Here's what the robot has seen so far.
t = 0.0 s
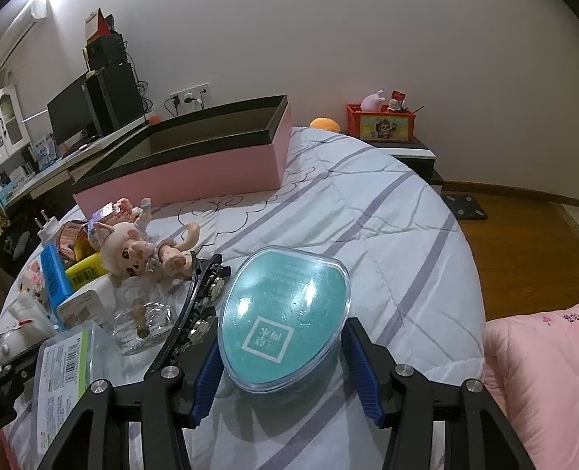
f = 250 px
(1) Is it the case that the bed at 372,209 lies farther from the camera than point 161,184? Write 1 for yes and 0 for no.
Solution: 0
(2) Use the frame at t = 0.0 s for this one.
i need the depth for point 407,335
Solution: 11 centimetres
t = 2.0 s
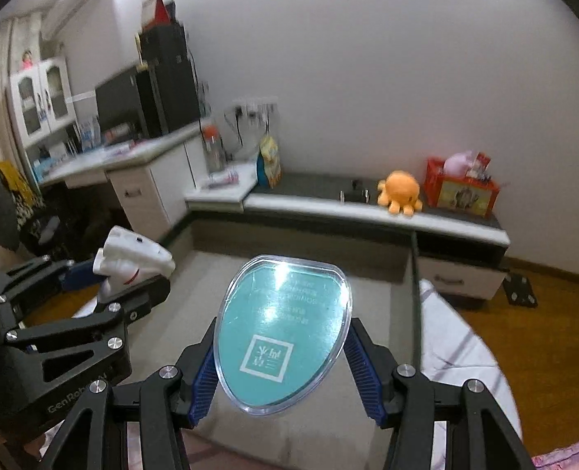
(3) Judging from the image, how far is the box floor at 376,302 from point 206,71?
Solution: 134 centimetres
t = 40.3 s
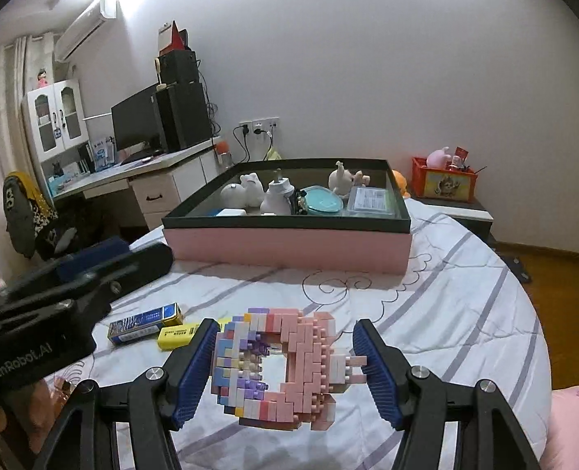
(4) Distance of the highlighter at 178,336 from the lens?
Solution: 18 centimetres
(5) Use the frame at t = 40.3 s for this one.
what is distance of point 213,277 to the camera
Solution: 26 centimetres
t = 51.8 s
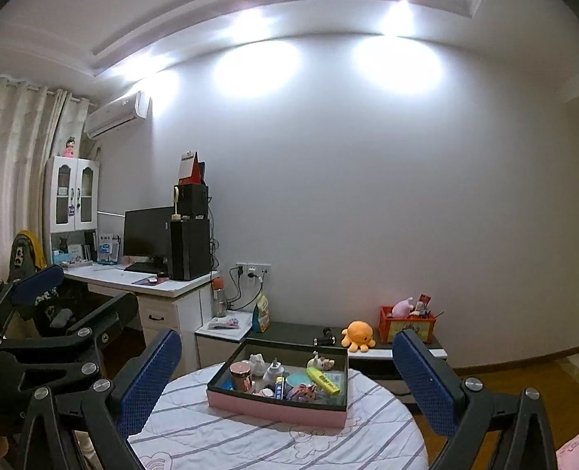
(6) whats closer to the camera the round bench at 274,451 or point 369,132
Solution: the round bench at 274,451
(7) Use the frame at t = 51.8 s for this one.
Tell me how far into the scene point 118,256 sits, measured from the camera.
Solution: 186 centimetres
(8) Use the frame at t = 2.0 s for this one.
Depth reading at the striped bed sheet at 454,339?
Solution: 19 centimetres
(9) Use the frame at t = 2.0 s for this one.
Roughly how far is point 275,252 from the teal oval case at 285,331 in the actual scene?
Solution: 22 centimetres
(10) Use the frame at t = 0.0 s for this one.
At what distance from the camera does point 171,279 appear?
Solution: 15 centimetres
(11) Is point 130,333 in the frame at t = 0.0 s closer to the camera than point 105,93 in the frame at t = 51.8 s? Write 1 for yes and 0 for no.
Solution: 1
